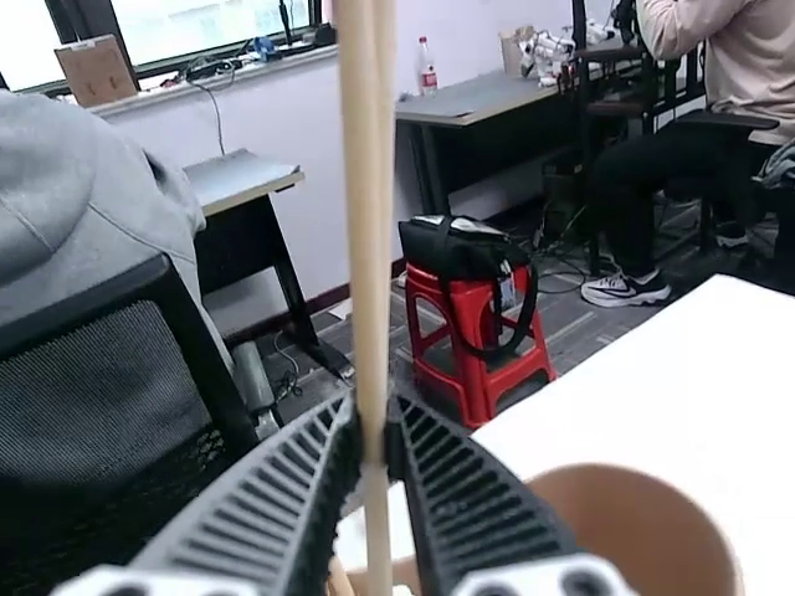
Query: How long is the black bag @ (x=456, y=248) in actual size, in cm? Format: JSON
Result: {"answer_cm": 40}
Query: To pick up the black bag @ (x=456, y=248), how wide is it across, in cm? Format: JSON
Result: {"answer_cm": 25}
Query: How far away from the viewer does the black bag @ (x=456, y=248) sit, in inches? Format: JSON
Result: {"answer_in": 54}
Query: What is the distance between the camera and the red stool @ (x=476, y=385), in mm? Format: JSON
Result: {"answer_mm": 1466}
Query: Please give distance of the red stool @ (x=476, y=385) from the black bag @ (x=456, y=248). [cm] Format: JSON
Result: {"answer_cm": 36}
